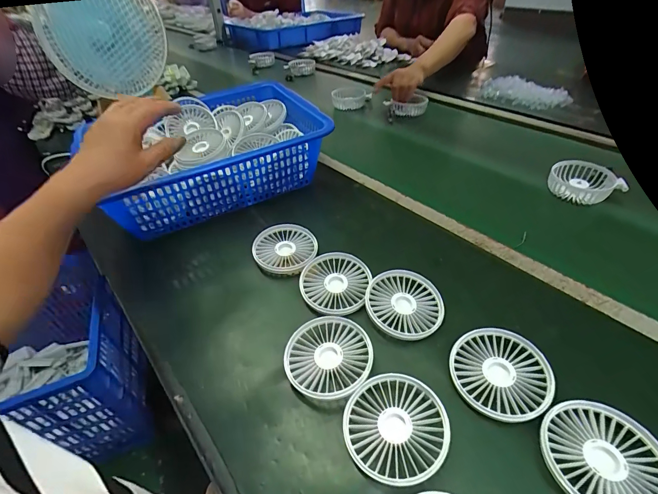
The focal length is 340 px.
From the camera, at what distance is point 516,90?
861 millimetres

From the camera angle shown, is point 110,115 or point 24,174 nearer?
point 110,115

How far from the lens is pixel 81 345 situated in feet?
3.65

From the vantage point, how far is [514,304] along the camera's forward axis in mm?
393

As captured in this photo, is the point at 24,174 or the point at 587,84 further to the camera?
the point at 587,84

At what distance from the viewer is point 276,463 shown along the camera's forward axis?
0.29 m

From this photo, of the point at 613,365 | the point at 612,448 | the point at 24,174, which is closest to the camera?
the point at 612,448

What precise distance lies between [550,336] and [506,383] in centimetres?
9.1

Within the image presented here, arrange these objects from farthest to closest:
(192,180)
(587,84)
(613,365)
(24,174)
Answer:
(587,84), (24,174), (192,180), (613,365)

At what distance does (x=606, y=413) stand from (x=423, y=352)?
0.518 ft

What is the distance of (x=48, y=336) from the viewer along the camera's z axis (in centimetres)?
106.5

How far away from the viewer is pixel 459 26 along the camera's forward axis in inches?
36.95

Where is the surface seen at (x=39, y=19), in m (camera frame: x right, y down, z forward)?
(-0.464, -0.365, 0.543)

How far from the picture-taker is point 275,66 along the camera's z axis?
1132 millimetres

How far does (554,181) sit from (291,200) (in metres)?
0.44

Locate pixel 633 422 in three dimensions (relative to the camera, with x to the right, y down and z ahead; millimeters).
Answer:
(255, 147, 284)

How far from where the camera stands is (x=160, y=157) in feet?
1.20

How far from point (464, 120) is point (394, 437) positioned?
3.637ft

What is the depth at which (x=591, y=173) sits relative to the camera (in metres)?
0.56

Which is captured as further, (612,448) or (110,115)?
(110,115)

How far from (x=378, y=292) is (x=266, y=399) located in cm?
16.9

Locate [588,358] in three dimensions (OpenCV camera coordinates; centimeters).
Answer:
(26.4, 11.4, 34.5)

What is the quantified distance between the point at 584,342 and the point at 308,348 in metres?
0.29
